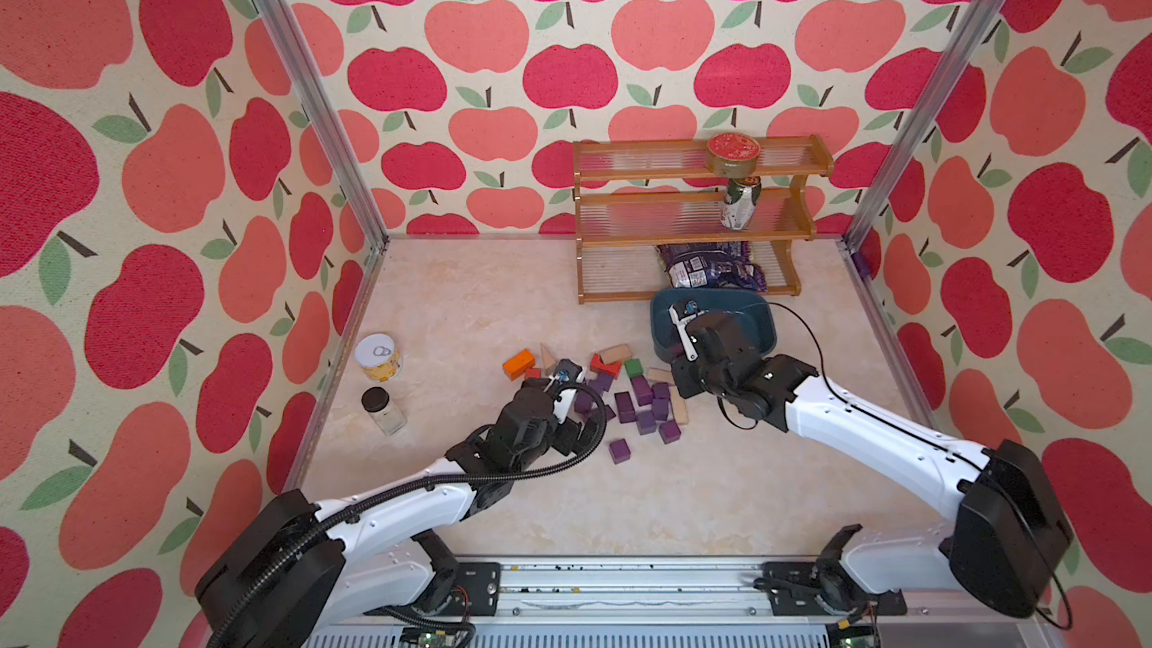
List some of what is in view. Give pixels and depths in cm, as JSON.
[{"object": "purple brick", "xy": [620, 452], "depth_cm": 87.1}, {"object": "purple brick", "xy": [670, 431], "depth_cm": 89.2}, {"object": "yellow peach tin can", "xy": [377, 352], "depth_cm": 95.9}, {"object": "purple snack bag", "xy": [717, 265], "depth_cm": 106.6}, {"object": "small green white bottle", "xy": [742, 195], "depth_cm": 95.4}, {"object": "orange block", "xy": [514, 367], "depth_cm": 98.6}]
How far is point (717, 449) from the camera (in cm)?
90.8
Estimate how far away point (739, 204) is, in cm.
97.0
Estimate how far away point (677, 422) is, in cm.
92.1
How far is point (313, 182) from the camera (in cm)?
98.6
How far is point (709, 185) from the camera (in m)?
1.164
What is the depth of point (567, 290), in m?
1.128
